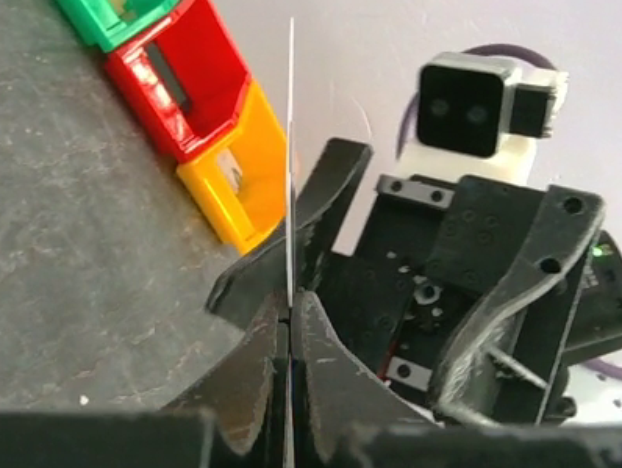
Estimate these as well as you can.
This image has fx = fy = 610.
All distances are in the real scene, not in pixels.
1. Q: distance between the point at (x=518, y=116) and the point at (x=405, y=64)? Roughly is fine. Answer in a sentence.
The point at (x=405, y=64) lies at a distance from the point at (x=518, y=116) of about 59 cm.
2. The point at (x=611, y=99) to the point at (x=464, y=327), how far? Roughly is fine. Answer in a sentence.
The direct distance between the point at (x=611, y=99) and the point at (x=464, y=327) works out to 70 cm.
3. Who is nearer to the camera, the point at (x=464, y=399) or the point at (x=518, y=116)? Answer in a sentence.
Checking the point at (x=464, y=399) against the point at (x=518, y=116), the one with less depth is the point at (x=464, y=399).
